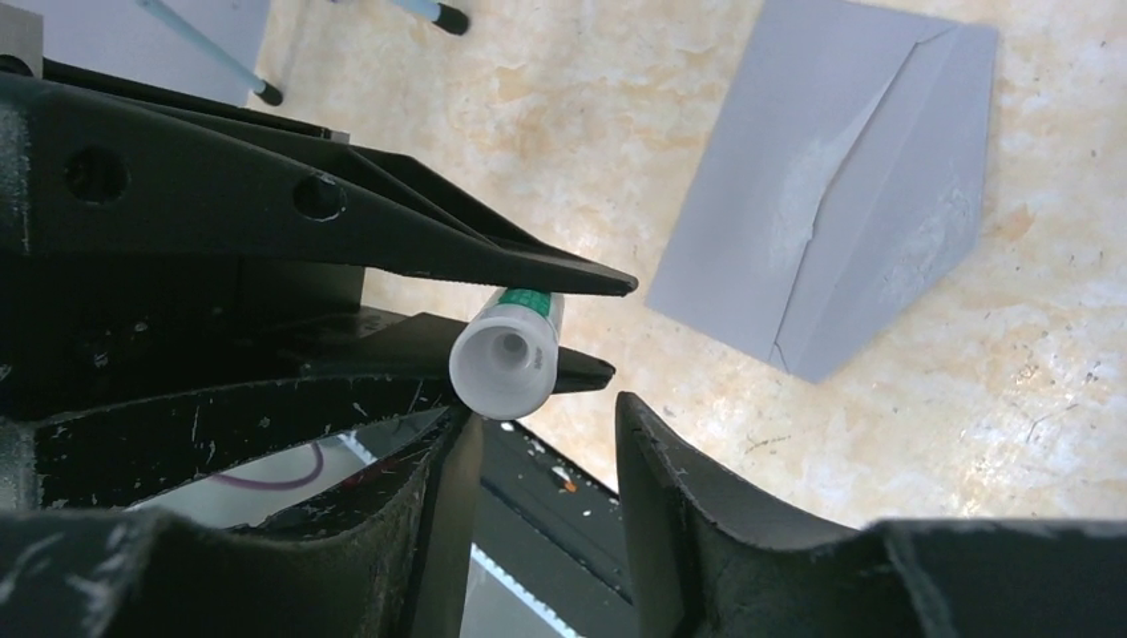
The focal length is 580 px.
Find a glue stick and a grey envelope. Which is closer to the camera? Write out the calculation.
Glue stick: pixel (507, 346), depth ≈ 10.8 cm
Grey envelope: pixel (827, 222), depth ≈ 35.5 cm
Compare the depths: 10.8 < 35.5
Answer: glue stick
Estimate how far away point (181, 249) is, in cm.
9.0
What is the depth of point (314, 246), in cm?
10.5
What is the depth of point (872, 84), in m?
0.338
